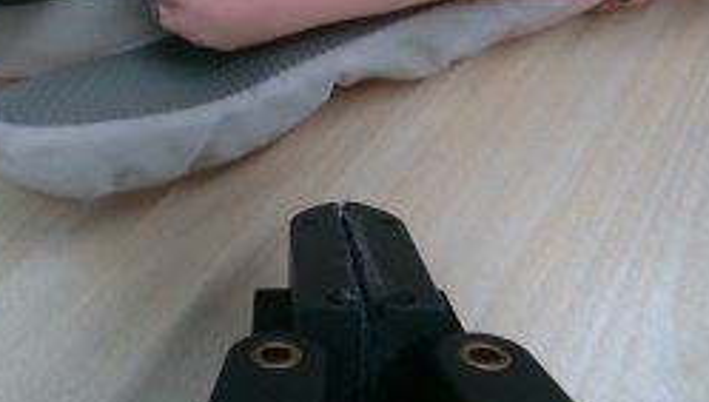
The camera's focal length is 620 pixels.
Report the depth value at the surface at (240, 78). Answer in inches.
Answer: Looks like 4.7 in.
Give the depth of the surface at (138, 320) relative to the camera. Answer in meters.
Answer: 0.119 m.
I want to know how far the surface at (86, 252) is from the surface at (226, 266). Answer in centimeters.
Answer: 2.9 cm
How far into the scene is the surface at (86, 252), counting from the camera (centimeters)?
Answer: Looks like 12.3 cm.
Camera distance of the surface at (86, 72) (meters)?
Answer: It's roughly 0.112 m from the lens.
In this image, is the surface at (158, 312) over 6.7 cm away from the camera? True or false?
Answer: True.
